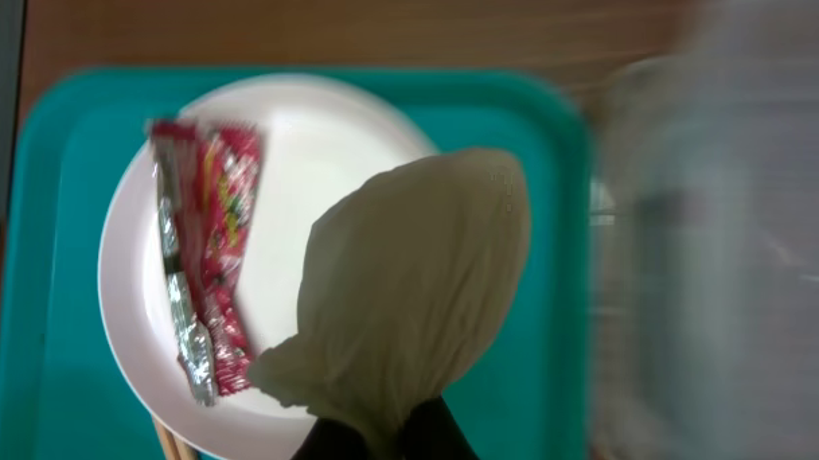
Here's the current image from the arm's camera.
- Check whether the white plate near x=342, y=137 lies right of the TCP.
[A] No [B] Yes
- [A] No
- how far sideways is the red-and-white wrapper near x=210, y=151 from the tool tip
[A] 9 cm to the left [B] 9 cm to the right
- [A] 9 cm to the left
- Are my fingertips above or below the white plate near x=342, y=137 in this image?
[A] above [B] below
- [B] below
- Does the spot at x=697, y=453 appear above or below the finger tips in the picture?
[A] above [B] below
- [B] below
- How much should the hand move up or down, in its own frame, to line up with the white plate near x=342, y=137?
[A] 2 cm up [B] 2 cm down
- [A] 2 cm up
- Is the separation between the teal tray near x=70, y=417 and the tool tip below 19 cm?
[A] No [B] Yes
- [A] No
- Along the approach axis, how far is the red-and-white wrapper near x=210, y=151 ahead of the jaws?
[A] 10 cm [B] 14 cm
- [B] 14 cm
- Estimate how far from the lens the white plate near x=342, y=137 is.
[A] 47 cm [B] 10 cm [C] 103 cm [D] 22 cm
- [D] 22 cm
